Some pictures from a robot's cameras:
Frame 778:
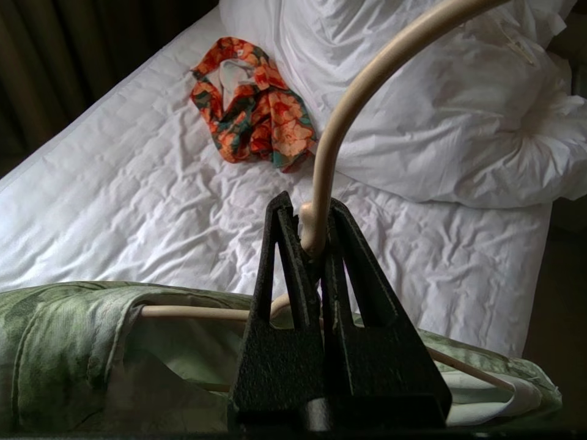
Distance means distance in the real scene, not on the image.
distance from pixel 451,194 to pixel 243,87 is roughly 550 mm
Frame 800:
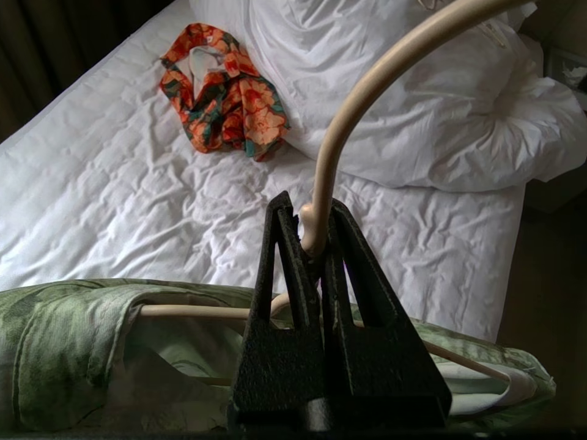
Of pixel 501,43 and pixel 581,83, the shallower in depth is pixel 501,43.
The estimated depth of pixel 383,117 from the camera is 871 mm.
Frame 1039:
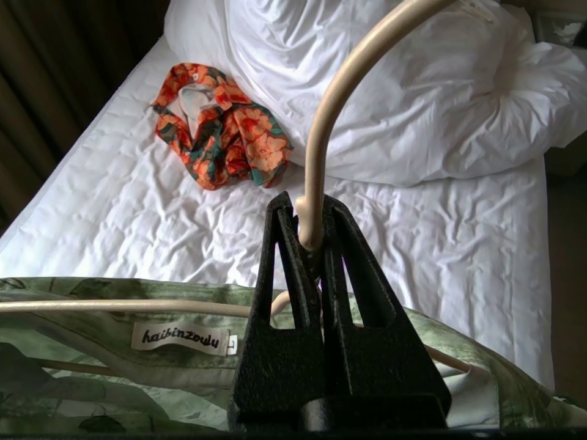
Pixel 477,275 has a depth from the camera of 816 mm.
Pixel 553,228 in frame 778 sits 1792 mm from the camera.
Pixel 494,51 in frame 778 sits 888 mm from the camera.
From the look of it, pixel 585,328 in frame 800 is 1561 mm from the camera.
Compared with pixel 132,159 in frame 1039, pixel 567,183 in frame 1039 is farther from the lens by 784 mm.
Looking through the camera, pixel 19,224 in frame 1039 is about 878 mm away.
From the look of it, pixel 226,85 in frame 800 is 915 mm from the camera.
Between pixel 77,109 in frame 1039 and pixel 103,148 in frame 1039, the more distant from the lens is pixel 77,109 in frame 1039.
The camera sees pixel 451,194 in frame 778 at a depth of 929 mm.
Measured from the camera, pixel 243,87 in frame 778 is 931 mm away.
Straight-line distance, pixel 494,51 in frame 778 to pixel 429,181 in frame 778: 320 mm.
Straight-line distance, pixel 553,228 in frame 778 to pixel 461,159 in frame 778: 1210 mm.
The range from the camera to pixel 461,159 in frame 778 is 891 mm.
